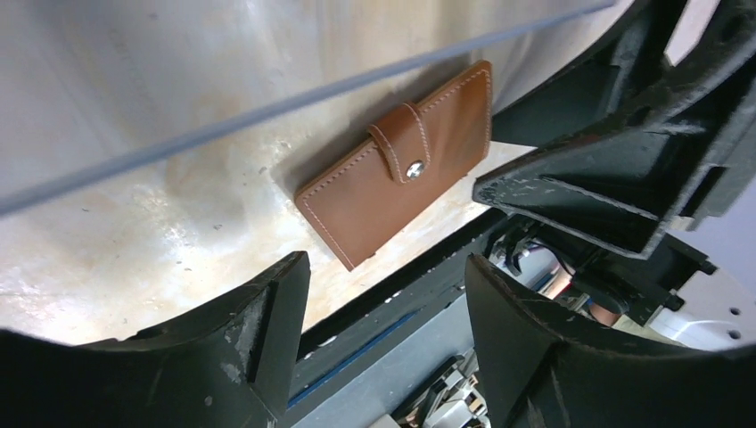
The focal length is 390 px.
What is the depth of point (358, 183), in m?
0.17
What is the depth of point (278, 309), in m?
0.11
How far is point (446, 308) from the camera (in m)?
0.45
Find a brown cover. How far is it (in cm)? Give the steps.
Position in the image: (363, 200)
Endpoints: (320, 234), (491, 87)
Apparent span = sqrt((491 - 320)^2 + (234 - 87)^2) = 225 px
Actual span ≈ 10.5 cm
Distance = focal length * actual span / apparent span = 390 * 10.5 / 225 = 18.2 cm
